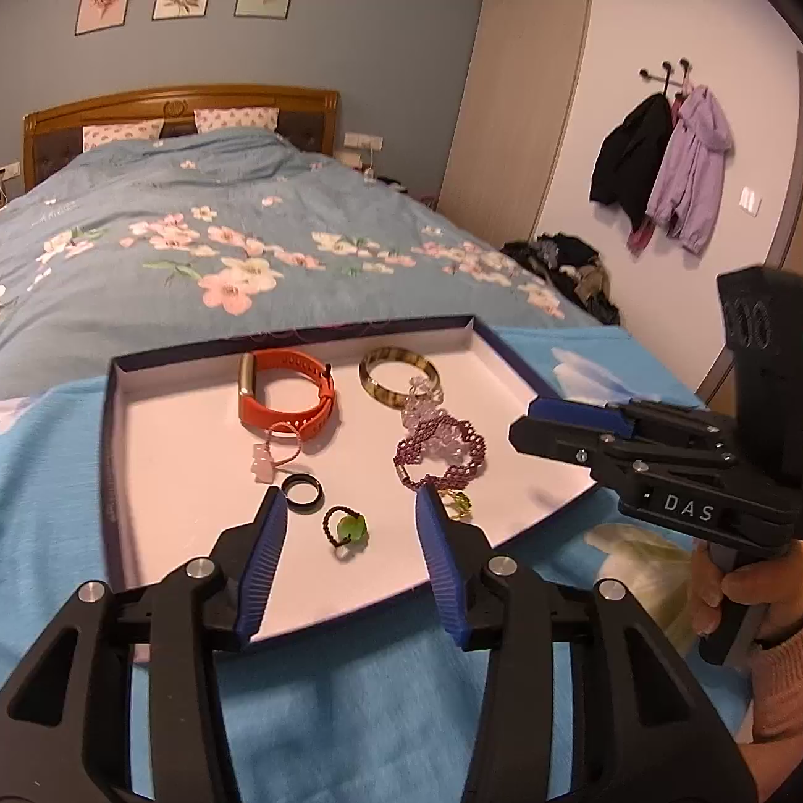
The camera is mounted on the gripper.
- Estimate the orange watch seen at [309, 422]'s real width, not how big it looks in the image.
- Around 2.3 inches, I'd say.
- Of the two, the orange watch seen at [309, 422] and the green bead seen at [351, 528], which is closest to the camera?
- The green bead is in front.
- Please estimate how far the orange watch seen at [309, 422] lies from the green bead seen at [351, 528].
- Around 2.6 inches, point to point.
